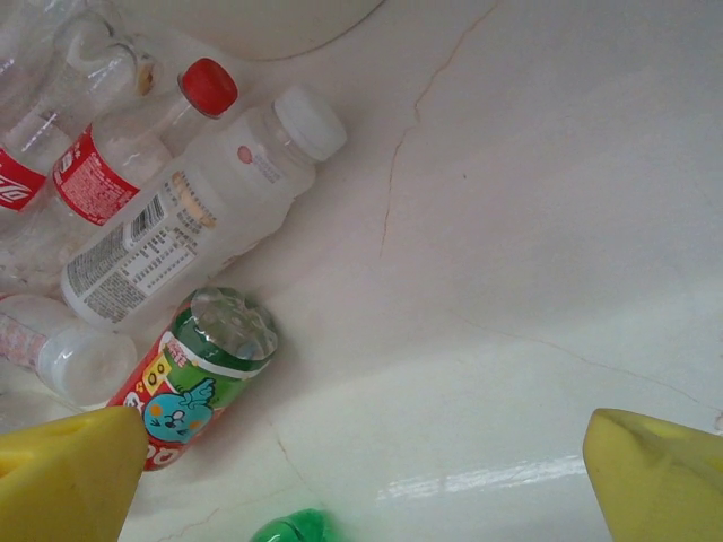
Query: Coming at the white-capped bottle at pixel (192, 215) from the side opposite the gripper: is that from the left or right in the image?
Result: Left
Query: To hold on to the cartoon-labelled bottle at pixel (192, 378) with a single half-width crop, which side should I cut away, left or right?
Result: Right
